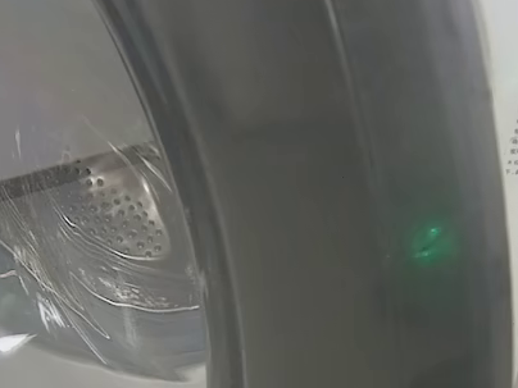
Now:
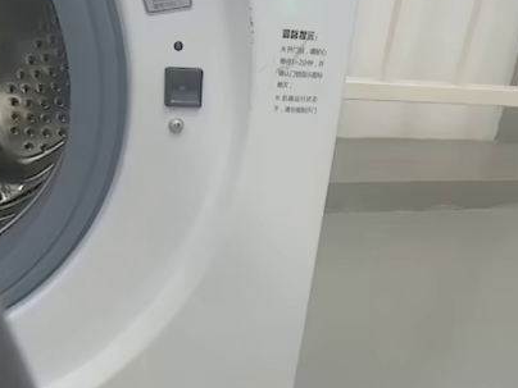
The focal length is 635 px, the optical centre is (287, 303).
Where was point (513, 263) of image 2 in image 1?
out of view
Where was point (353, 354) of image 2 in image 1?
out of view
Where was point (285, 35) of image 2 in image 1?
out of view
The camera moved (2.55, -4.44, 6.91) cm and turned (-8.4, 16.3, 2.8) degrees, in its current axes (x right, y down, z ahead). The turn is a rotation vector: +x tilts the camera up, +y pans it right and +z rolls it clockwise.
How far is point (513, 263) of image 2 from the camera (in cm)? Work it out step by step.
In image 1: out of view, so can't triangulate
Estimated depth ~ 120.9 cm
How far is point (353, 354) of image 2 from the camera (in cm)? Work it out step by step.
In image 1: out of view, so can't triangulate
Estimated depth ~ 90.9 cm
